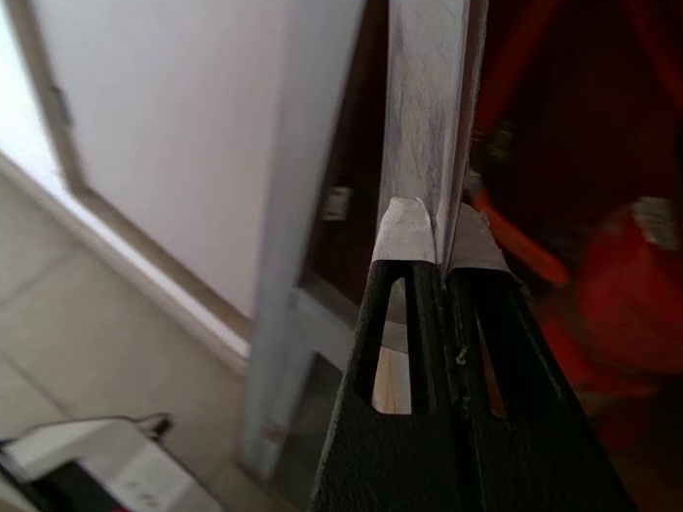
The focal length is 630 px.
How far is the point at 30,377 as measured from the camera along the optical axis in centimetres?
140.1

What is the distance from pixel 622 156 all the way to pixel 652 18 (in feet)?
0.354

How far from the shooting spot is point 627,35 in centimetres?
36.1

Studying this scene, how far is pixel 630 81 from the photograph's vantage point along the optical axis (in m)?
0.380

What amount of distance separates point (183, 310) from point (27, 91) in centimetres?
52.3

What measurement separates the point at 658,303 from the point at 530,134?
171mm

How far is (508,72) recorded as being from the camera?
35.6 centimetres

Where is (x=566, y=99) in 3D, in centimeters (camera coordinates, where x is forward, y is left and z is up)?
(41.5, -15.3, 10.6)

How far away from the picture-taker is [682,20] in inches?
13.16

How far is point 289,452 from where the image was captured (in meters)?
0.818

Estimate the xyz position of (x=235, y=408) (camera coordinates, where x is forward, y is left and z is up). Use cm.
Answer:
(142.7, 23.4, -34.0)

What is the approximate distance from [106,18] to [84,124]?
1.119 ft

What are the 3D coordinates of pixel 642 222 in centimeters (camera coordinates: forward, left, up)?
(33.5, -16.6, 1.8)

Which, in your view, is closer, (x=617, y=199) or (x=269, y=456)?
(x=617, y=199)

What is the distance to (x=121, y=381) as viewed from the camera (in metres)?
1.425

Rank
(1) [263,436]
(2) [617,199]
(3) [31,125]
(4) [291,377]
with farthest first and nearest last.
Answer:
1. (3) [31,125]
2. (1) [263,436]
3. (4) [291,377]
4. (2) [617,199]

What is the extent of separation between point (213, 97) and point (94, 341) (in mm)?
874

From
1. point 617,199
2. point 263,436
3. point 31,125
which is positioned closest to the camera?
point 617,199

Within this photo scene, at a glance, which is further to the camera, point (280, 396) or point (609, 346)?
point (280, 396)

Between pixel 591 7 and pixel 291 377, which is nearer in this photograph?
pixel 591 7

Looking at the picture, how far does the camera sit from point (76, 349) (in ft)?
4.747

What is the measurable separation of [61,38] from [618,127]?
0.852 meters

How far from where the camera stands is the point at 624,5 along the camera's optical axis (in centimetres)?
34.3
